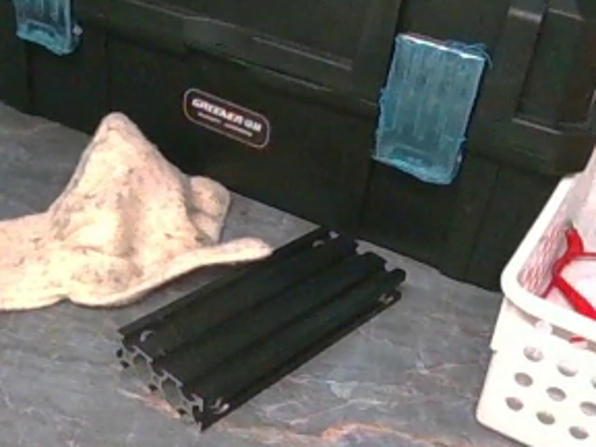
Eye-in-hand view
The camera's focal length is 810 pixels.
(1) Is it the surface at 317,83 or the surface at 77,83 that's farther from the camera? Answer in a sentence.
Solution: Of the surface at 317,83 and the surface at 77,83, the more remote from the camera is the surface at 77,83.
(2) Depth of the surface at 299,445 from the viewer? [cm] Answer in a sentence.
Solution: The picture puts the surface at 299,445 at a depth of 34.5 cm.
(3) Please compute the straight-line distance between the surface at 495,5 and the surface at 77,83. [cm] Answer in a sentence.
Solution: A straight line from the surface at 495,5 to the surface at 77,83 would be 27.6 cm long.
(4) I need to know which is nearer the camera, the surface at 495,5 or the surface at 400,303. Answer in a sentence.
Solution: Measured from the camera, the closer of the surface at 495,5 and the surface at 400,303 is the surface at 495,5.
